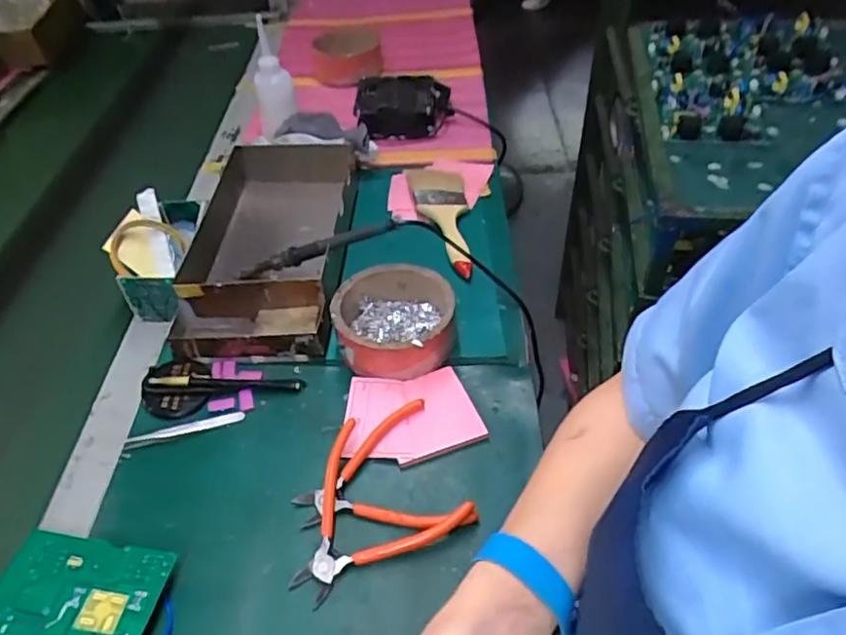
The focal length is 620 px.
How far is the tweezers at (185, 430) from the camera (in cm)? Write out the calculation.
Edge pixels: (124, 444), (245, 414)
True span across the view ≈ 12.1 cm
Span in the image = √((245 - 124)² + (444 - 414)²) = 125 px
Distance from the camera = focal length × true span / span in the image = 620 × 12.1 / 125 = 60.0 cm
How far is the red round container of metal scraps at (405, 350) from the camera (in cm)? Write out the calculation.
Edge pixels: (331, 322), (454, 322)
True span across the view ≈ 12.6 cm
Span in the image = 454 - 331 = 123 px
Distance from the camera = focal length × true span / span in the image = 620 × 12.6 / 123 = 63.5 cm
